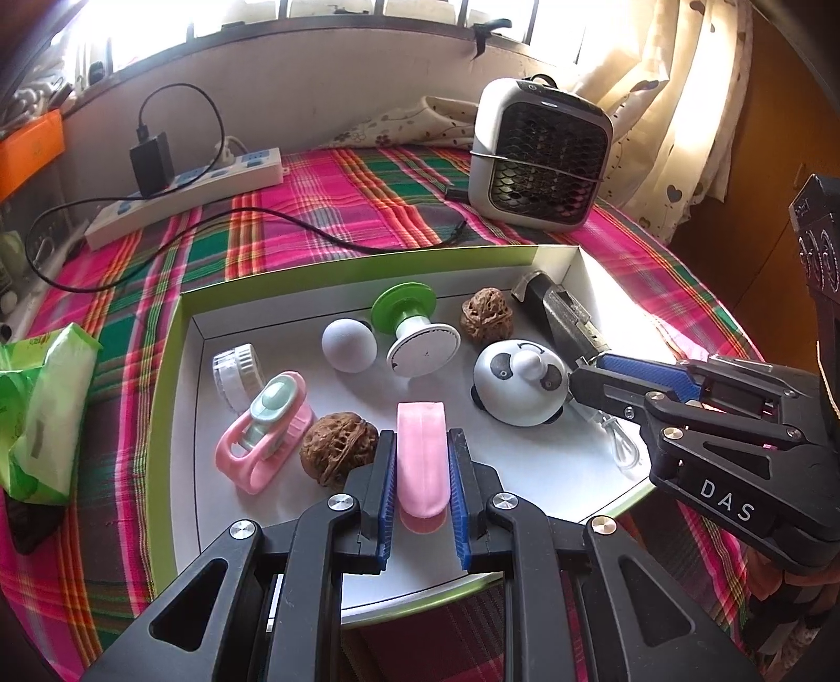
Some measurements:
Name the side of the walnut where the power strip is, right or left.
left

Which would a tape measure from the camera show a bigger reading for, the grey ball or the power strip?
the power strip

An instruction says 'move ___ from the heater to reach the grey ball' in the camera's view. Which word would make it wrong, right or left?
right

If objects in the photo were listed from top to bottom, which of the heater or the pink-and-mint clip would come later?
the pink-and-mint clip

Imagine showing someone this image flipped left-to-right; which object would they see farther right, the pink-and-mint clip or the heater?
the pink-and-mint clip

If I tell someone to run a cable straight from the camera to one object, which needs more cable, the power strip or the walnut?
the power strip

